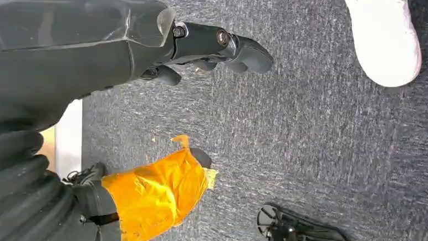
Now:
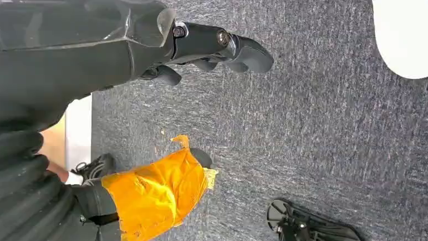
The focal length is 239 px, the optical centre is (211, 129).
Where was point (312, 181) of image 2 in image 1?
[300, 186]
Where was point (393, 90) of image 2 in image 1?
[373, 98]
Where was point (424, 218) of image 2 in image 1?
[405, 219]
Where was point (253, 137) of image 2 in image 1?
[242, 143]
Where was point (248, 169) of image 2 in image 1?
[238, 175]
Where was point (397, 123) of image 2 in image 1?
[377, 129]
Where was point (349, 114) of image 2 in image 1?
[333, 120]
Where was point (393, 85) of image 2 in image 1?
[373, 93]
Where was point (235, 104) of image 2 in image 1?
[224, 112]
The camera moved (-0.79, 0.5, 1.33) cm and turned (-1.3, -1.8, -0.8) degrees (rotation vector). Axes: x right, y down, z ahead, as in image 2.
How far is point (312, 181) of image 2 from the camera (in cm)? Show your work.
Match in image 1: (300, 186)
Lens distortion: small
With the camera's turn undone = (300, 186) rotated by (1.3, 1.8, 0.8) degrees = (307, 182)
Parallax in x = 307 - 312 = -5 px, too small to triangulate
Depth by eye ~ 59.5 cm
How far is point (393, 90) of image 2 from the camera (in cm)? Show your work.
Match in image 1: (373, 98)
Lens distortion: small
With the camera's turn undone = (373, 98) rotated by (1.3, 1.8, 0.8) degrees = (385, 94)
Parallax in x = 385 - 393 = -8 px, too small to triangulate
Depth by eye ~ 47.8 cm
